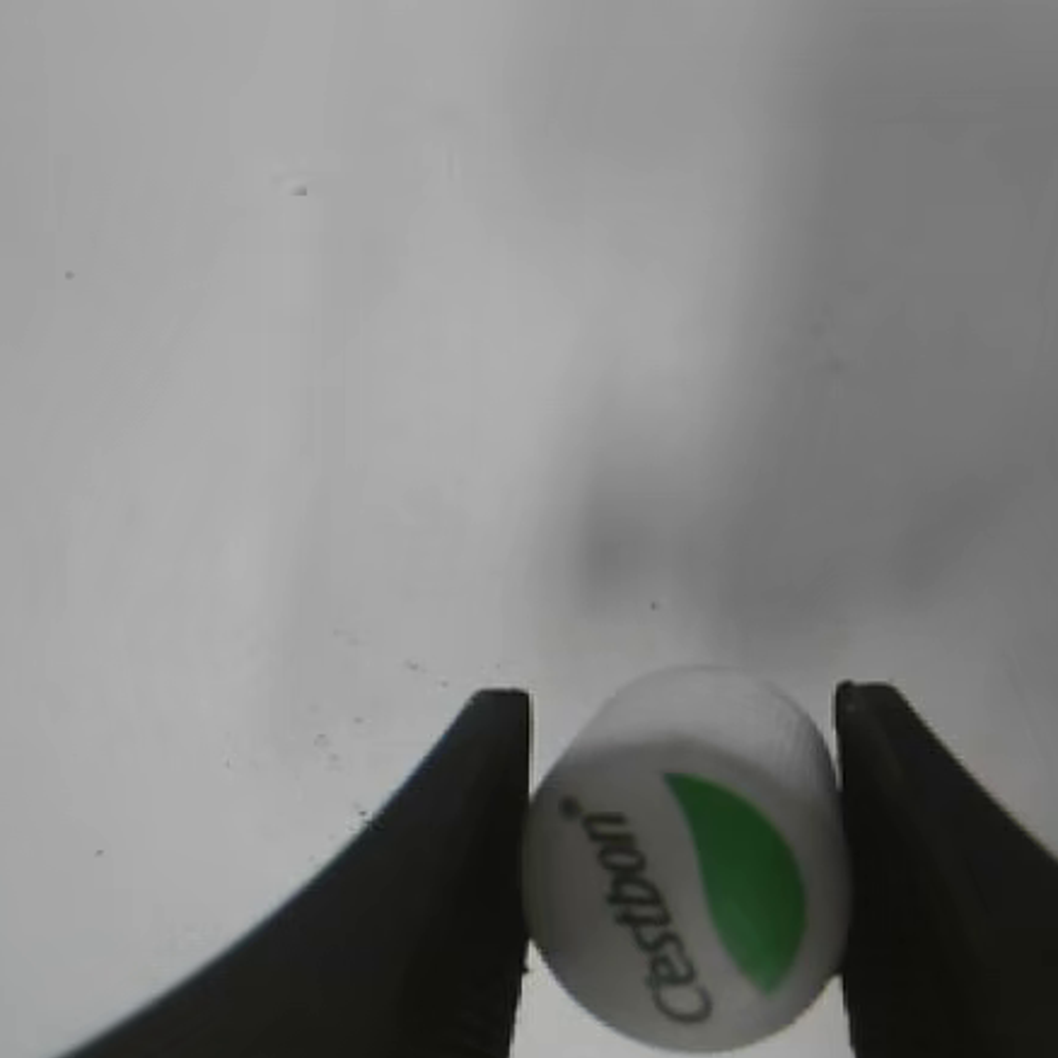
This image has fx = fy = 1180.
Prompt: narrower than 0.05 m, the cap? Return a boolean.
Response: true

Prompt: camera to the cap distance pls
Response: 0.099 m.

